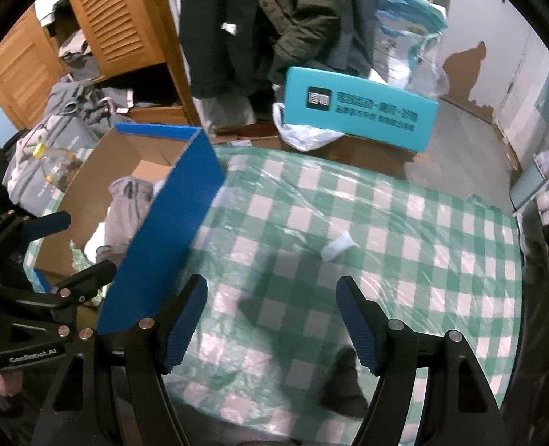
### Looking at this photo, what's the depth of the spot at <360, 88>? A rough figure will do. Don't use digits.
Thirty-seven centimetres.

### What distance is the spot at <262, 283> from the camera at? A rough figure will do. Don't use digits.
Twenty-eight centimetres.

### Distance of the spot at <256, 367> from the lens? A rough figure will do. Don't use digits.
Twenty-three centimetres.

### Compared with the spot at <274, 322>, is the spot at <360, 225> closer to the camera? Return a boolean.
False

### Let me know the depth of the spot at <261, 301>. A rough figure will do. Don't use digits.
Twenty-seven centimetres.

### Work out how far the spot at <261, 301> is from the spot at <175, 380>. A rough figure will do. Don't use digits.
Sixteen centimetres.

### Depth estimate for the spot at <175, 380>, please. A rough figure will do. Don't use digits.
Twenty-one centimetres.

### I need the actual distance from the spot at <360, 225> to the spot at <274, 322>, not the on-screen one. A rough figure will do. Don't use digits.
Eighteen centimetres.

